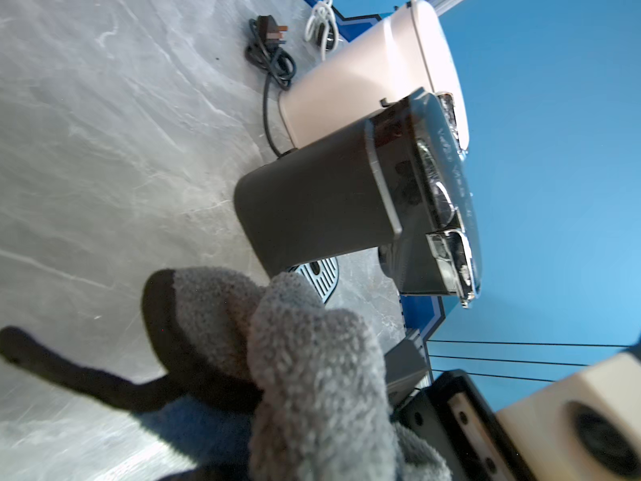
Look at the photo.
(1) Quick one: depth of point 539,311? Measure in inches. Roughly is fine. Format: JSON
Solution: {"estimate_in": 22}
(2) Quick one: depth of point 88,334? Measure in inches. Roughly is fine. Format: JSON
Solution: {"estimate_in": 9}
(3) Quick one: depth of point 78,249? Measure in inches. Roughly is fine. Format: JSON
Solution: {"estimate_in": 9}
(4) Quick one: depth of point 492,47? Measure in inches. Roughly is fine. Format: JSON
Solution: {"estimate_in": 22}
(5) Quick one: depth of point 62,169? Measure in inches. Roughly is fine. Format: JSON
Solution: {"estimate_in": 9}
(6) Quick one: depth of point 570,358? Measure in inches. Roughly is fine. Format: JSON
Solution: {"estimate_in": 21}
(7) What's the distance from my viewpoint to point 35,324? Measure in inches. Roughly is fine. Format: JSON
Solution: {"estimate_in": 8}
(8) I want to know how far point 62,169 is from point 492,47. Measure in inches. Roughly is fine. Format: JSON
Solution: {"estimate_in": 29}
